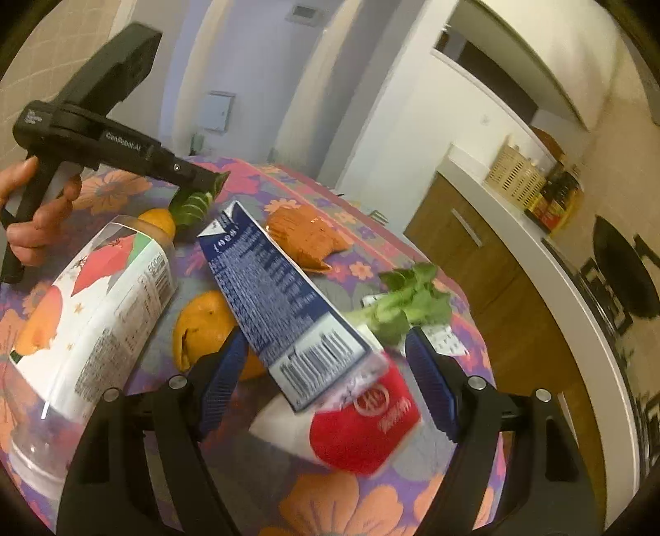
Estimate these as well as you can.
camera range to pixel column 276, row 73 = 136.5 centimeters
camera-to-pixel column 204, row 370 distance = 7.7 centimeters
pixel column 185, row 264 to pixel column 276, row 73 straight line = 181.3 centimeters
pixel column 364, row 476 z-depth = 11.9 centimeters
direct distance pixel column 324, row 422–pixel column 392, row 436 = 3.7 centimeters
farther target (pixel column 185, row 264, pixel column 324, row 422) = pixel column 185, row 264
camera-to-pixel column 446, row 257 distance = 57.1 centimeters
